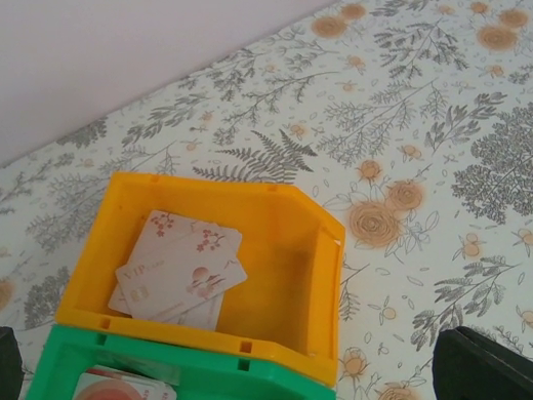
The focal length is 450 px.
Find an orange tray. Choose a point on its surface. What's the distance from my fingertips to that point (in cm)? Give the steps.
Where the fingertips would meet: pixel (227, 352), depth ≈ 9.5 cm
Orange tray: pixel (279, 313), depth ≈ 34.3 cm
Ahead = object depth - fingertip depth = 34.3 - 9.5 = 24.8 cm
Right of the fingertips ≈ 4.5 cm
Down from the fingertips ≈ 6.0 cm
Straight-line distance = √(ahead² + right² + down²) = √(24.8² + 4.5² + 6.0²) = 25.9 cm
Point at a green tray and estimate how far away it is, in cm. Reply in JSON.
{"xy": [234, 385], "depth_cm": 27.9}
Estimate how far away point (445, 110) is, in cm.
43.4
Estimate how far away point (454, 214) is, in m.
0.373
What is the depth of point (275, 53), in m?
0.508
